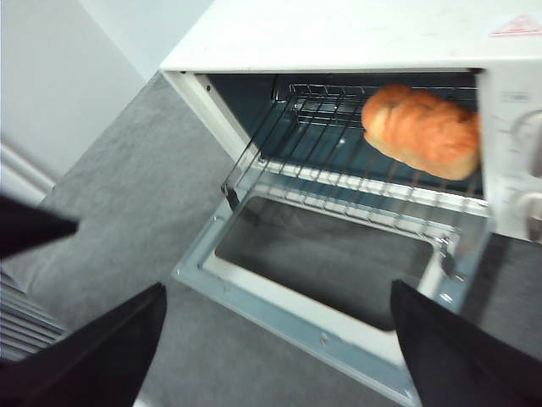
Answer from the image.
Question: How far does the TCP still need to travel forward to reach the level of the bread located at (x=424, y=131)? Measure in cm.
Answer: 18.2 cm

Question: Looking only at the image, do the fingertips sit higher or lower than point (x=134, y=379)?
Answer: higher

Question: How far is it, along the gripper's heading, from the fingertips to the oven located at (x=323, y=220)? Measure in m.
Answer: 0.303 m

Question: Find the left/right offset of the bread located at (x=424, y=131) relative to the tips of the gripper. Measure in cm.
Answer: 10.9 cm right

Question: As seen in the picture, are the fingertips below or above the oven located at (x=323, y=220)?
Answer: below

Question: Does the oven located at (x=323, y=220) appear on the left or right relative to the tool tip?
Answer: right

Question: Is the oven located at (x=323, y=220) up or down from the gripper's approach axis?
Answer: down

